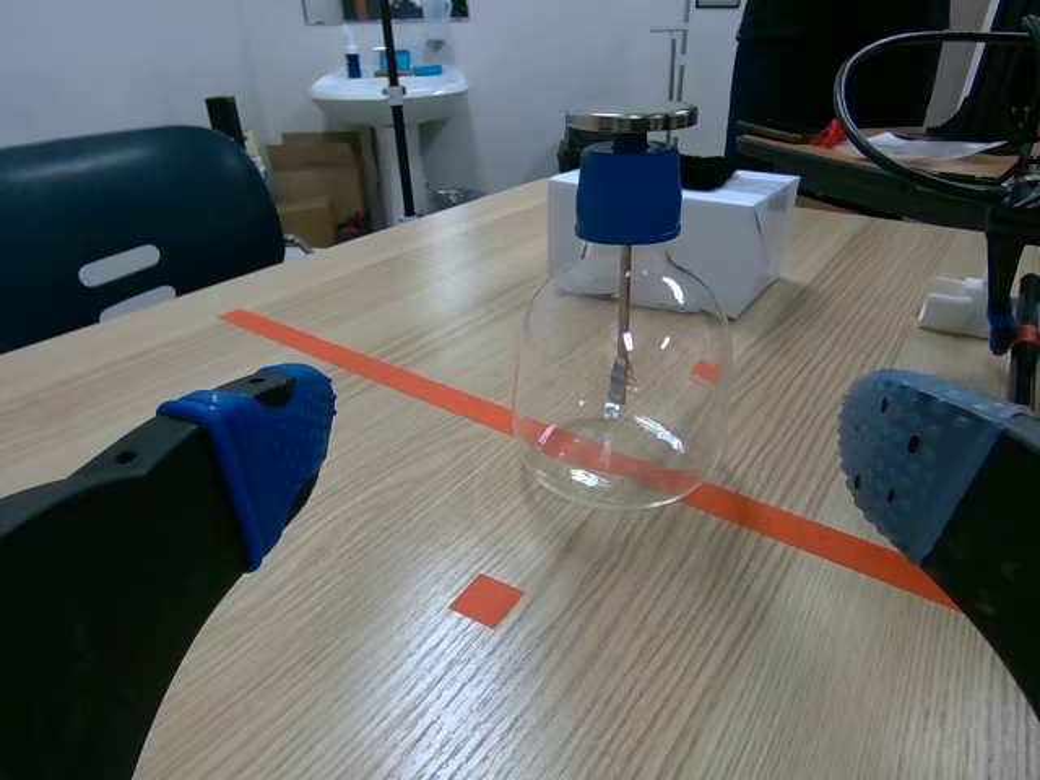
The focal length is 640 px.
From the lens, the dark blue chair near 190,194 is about 818 millimetres away.
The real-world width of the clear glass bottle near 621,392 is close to 84 millimetres.
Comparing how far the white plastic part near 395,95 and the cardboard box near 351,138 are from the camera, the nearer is the white plastic part.
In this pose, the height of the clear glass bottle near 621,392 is 104 millimetres.
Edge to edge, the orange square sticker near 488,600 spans 18 millimetres.
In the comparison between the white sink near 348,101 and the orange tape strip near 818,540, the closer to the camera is the orange tape strip.
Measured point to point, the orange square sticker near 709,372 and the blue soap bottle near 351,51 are 2516 millimetres apart.
